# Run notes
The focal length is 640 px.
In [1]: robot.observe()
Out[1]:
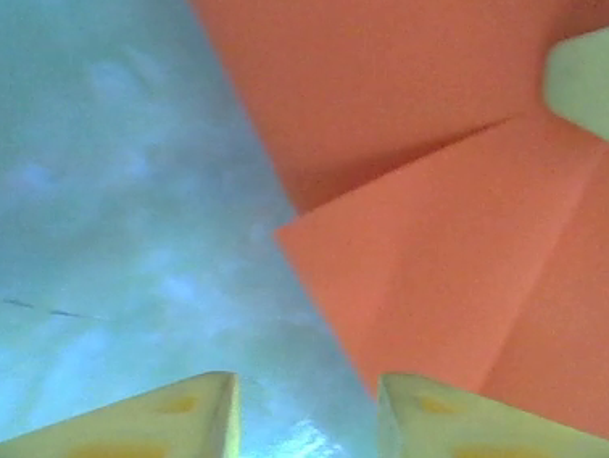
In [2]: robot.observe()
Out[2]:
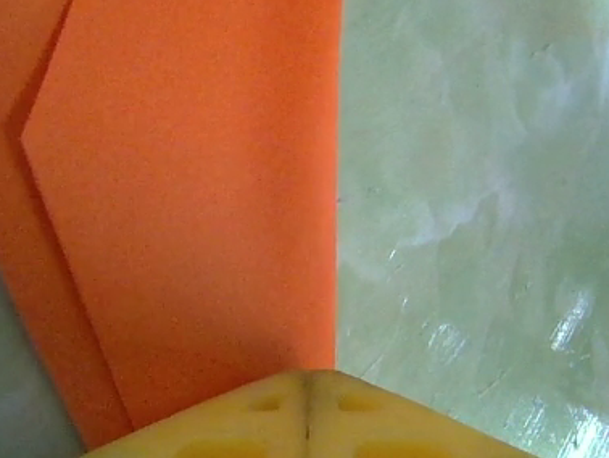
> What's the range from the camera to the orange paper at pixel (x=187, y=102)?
about 77 millimetres
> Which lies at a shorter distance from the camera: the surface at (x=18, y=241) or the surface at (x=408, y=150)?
the surface at (x=18, y=241)
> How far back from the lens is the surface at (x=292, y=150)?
about 91 millimetres
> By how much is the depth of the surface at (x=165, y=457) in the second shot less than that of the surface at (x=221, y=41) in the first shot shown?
100 millimetres
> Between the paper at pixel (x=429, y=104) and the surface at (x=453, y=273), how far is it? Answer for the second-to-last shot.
about 44 millimetres
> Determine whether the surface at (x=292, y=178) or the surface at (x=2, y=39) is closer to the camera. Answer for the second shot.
the surface at (x=2, y=39)
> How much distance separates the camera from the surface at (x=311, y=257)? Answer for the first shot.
about 167 millimetres
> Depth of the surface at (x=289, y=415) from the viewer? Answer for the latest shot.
about 79 millimetres
